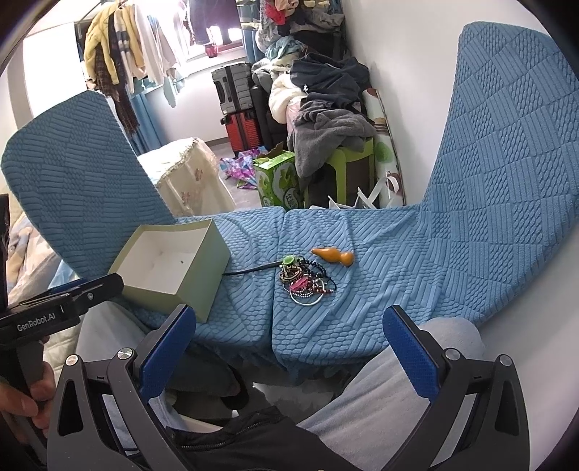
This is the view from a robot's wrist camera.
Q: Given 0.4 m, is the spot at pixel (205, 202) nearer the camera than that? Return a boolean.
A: false
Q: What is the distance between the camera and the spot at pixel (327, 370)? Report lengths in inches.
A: Somewhere near 16.3 in.
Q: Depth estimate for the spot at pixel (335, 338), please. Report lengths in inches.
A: That's 13.2 in.
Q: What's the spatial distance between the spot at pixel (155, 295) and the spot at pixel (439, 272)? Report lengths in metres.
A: roughly 0.545 m
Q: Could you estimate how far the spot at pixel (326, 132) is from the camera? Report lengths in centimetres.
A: The spot at pixel (326, 132) sits about 69.2 cm away.
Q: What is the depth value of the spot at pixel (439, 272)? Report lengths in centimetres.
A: Somewhere near 37.7 cm.
